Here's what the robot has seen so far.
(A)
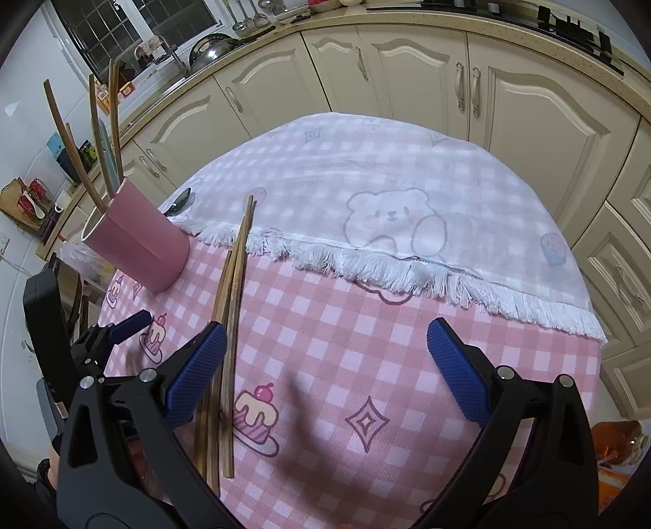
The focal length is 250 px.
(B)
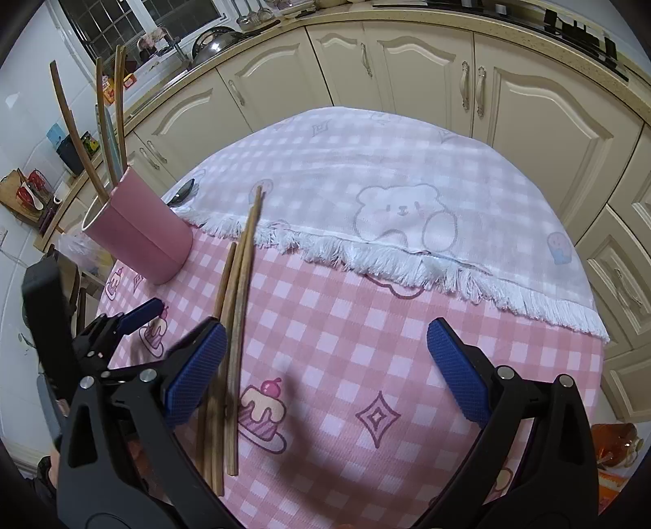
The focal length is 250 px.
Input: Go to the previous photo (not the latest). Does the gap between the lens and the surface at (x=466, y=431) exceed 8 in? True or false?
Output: False.
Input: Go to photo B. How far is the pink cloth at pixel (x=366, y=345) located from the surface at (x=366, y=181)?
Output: 5 in.
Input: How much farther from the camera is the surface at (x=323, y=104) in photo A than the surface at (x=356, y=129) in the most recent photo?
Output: 35 in.
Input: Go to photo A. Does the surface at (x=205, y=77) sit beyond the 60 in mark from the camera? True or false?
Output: False.
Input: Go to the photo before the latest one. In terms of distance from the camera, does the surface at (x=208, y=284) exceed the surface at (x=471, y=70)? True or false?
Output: False.
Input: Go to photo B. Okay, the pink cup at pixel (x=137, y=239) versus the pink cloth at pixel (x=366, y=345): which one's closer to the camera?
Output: The pink cloth.
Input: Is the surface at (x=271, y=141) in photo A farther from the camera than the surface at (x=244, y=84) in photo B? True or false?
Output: False.
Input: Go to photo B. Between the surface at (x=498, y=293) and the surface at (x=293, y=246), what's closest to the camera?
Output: The surface at (x=498, y=293).
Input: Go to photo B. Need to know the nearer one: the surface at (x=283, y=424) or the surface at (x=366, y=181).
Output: The surface at (x=283, y=424).
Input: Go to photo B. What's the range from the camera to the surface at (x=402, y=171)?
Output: 8 in.
